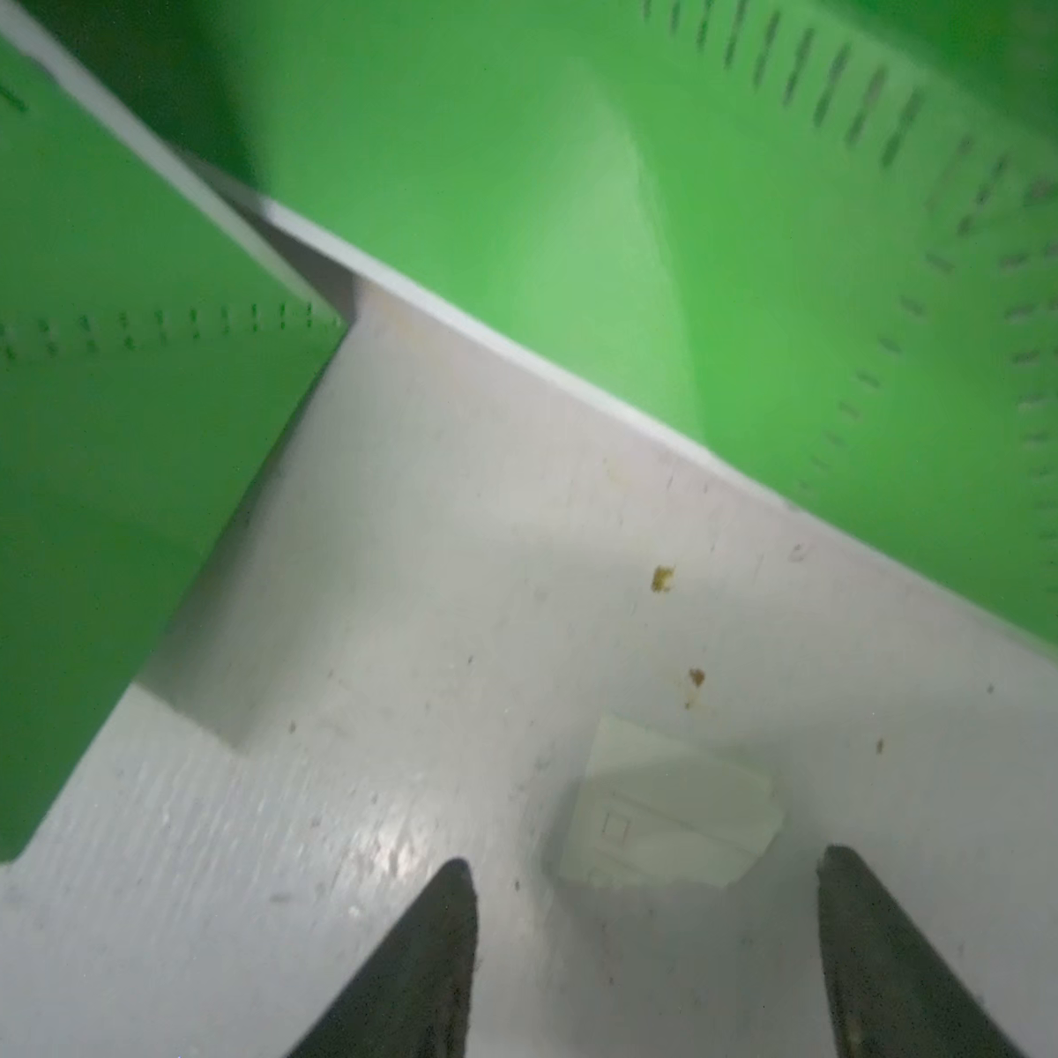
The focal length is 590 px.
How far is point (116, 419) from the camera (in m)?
0.09
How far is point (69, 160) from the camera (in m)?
0.07
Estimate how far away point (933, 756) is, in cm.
9.6
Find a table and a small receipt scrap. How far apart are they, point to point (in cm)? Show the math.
Table: pixel (362, 642), depth ≈ 12.1 cm
Small receipt scrap: pixel (674, 812), depth ≈ 10.4 cm
Difference in the image plane ≈ 6.6 cm
Depth difference = 12.1 − 10.4 = 1.7 cm
Total distance = √(difference in the image plane² + depth difference²) = √(6.6² + 1.7²) = 6.8 cm
